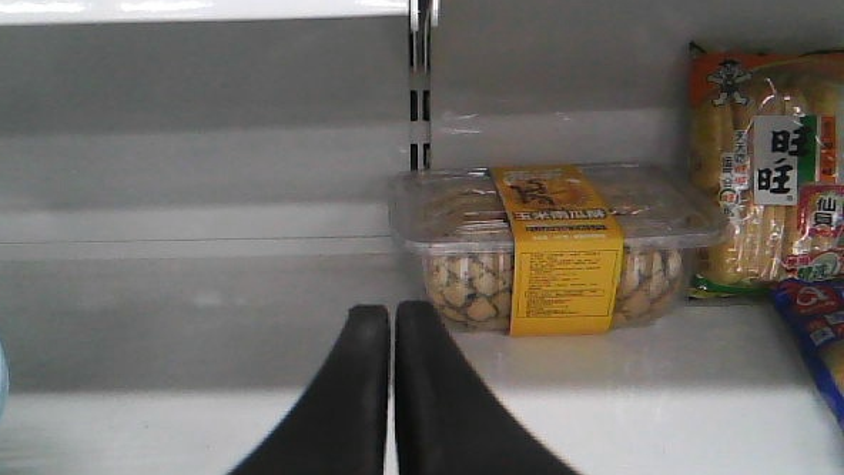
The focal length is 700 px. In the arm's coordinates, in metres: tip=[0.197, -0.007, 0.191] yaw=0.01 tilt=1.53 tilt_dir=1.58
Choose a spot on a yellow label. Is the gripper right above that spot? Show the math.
Yellow label: pixel (566, 231)
Where the gripper would land: below the image
Offset right in the image ≈ 0.125 m
Offset up in the image ≈ 0.333 m
Image right, in the arm's axes = (cos(yaw), sin(yaw)) = (cos(0.01), sin(0.01)) = (1.000, 0.010)
Image up, in the arm's axes = (-sin(yaw), cos(yaw)) = (-0.010, 1.000)
Move = offset right × image right + offset up × image up = 0.125 × (1.000, 0.010) + 0.333 × (-0.010, 1.000) = (0.122, 0.334) m
New position = tip + move = (0.197, -0.007) + (0.122, 0.334) = (0.319, 0.327) m
Length of the move = √(0.122² + 0.334²) = 0.356 m
Lined up (within 0.02 m)? 0.356 ≥ 0.02, so no
